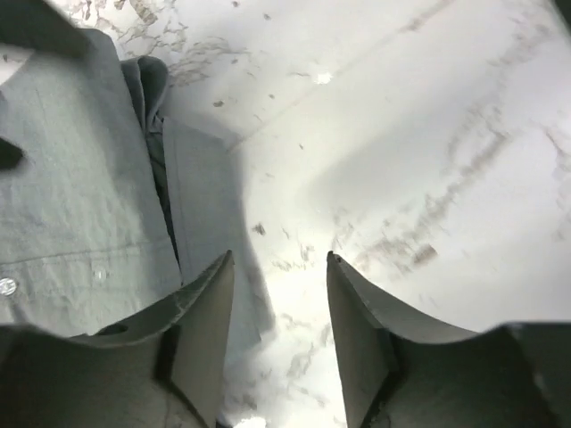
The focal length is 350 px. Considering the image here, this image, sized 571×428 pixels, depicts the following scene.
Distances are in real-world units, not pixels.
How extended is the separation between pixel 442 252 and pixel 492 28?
113 millimetres

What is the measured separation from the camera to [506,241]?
0.177m

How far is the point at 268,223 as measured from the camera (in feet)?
0.733

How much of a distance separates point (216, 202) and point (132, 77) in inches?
3.59

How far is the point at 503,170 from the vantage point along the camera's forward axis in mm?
173

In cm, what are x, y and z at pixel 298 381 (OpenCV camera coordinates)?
(1.0, 11.2, 23.4)

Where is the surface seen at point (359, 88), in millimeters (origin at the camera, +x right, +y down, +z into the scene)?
(42, -69, 191)

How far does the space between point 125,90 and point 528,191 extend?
219 mm

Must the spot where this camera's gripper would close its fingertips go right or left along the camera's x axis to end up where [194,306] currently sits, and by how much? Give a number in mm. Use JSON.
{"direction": "left", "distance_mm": 21}

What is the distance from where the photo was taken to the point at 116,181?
20.0cm

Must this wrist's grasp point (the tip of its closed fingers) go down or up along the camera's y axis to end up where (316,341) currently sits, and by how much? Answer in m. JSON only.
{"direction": "down", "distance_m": 0.061}

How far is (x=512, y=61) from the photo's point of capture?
0.540 ft

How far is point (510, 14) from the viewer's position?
162 mm

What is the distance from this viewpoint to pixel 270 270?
0.748ft

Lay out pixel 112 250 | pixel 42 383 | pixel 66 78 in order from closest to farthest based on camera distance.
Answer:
pixel 42 383
pixel 66 78
pixel 112 250

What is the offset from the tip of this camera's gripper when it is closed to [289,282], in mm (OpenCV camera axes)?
(5, 23, 76)

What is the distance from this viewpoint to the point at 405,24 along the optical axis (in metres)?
0.178

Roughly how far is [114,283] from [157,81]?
0.426ft

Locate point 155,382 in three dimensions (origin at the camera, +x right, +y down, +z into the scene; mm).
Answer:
(-22, 29, 60)

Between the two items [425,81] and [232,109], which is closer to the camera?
[425,81]

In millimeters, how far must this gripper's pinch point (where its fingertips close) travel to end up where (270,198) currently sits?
78

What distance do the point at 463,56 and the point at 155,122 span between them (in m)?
0.176

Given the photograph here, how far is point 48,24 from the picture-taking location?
0.336ft

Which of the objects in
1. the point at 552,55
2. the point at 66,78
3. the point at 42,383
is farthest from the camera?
the point at 66,78

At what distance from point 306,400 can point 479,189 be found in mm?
172

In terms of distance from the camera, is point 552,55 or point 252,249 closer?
point 552,55
